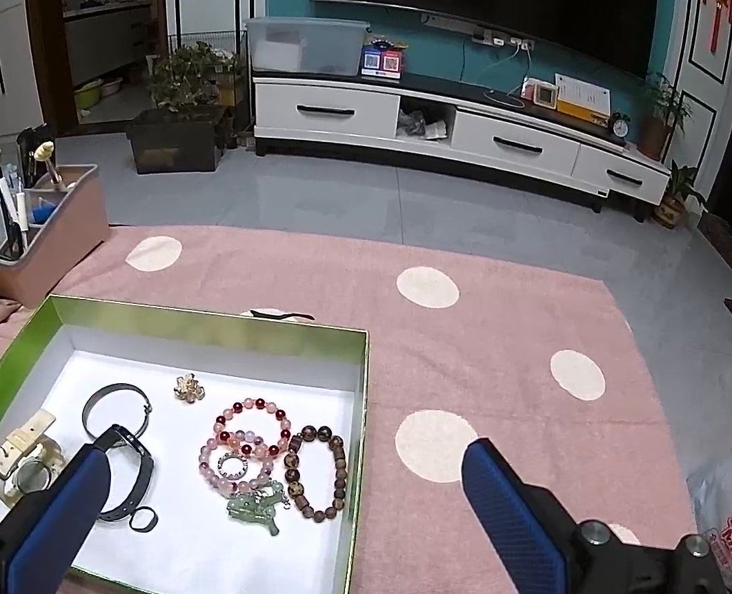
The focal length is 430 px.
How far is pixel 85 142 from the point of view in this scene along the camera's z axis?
1914mm

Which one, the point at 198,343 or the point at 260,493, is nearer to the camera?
the point at 260,493

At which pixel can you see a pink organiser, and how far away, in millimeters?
(54, 229), 373 millimeters

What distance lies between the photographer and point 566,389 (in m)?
0.388

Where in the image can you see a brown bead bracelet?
(319, 473)

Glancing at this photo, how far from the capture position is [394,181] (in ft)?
5.654

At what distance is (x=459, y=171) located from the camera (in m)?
1.825

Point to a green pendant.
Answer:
(257, 508)

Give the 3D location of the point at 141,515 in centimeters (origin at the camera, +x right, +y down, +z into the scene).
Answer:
(-15.0, 15.2, 23.5)

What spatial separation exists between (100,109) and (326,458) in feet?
10.293

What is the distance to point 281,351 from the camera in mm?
320

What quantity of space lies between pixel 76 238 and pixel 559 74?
2.114 m

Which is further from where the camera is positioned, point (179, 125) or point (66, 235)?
point (179, 125)

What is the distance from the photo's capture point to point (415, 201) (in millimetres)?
1626

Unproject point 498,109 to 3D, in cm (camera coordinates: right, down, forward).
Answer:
(57.6, -77.4, 159.0)

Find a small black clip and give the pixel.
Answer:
[281, 316]

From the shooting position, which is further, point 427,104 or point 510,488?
point 427,104

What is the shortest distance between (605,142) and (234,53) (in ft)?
5.699

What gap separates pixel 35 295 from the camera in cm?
36.5

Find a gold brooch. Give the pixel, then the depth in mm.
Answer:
(190, 387), 316 mm

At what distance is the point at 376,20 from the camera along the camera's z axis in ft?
5.384

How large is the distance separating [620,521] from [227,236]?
0.523 m

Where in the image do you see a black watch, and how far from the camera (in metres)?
(133, 477), 0.256 metres
